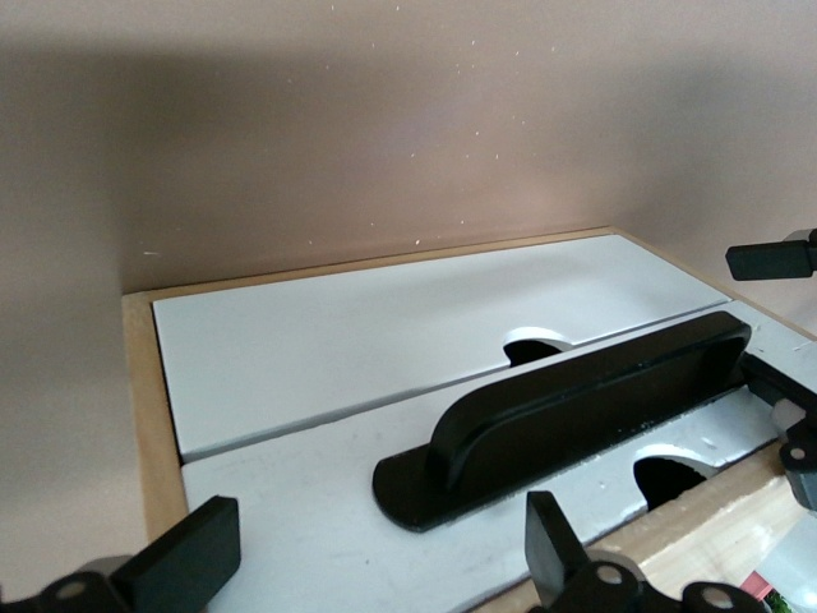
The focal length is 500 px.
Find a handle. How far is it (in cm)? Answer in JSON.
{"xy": [575, 415], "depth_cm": 19.8}
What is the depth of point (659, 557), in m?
0.173
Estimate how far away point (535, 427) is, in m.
0.190
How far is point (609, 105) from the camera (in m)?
0.325
